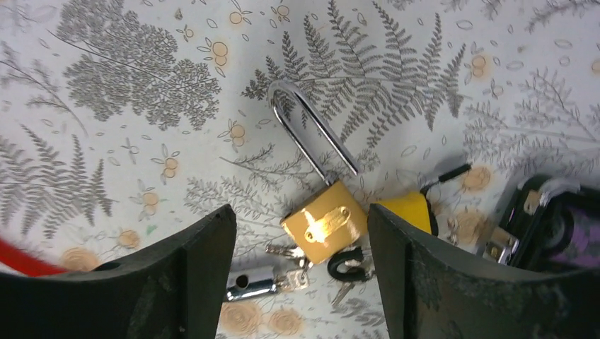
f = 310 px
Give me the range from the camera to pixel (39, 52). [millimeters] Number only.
229
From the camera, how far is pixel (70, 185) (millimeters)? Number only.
253
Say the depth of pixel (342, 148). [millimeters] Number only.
230
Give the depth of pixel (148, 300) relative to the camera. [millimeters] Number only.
66
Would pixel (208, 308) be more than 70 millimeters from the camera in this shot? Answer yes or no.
yes
